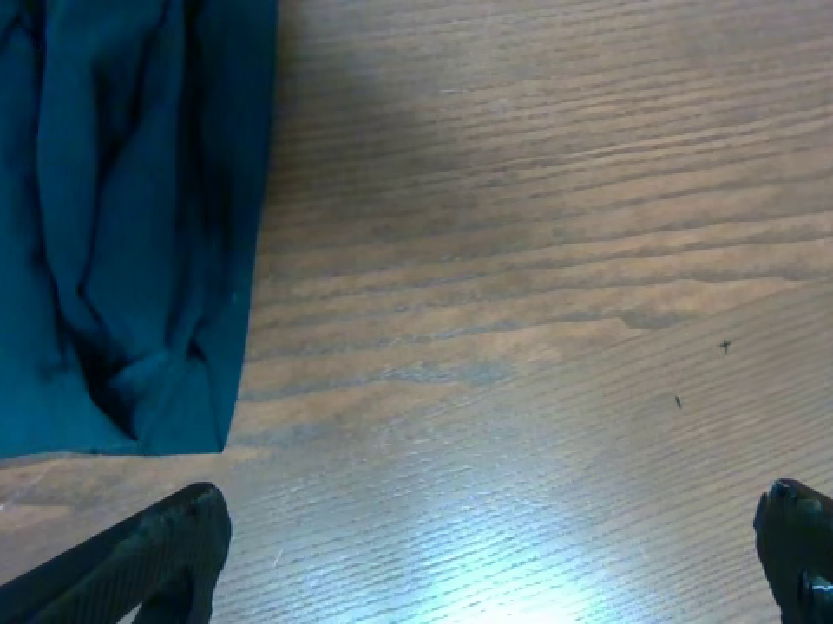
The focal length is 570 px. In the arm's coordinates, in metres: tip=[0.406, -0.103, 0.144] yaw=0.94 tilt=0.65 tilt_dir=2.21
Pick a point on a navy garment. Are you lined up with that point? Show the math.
Navy garment: pixel (94, 226)
Where the gripper would land if it went straight down: (416, 445)
Offset right in the picture ≈ -0.105 m
Offset up in the picture ≈ 0.072 m
Picture right, in the arm's axes = (cos(yaw), sin(yaw)) = (cos(0.94), sin(0.94)) = (0.590, 0.808)
Picture up, in the arm's axes = (-sin(yaw), cos(yaw)) = (-0.808, 0.590)
Move = offset right × picture right + offset up × picture up = -0.105 × (0.590, 0.808) + 0.072 × (-0.808, 0.590) = (-0.120, -0.042) m
New position = tip + move = (0.406, -0.103) + (-0.120, -0.042) = (0.286, -0.145) m
Length of the move = √((-0.120)² + (-0.042)²) = 0.127 m
Lined up (within 0.02 m)? 0.127 ≥ 0.02, so no
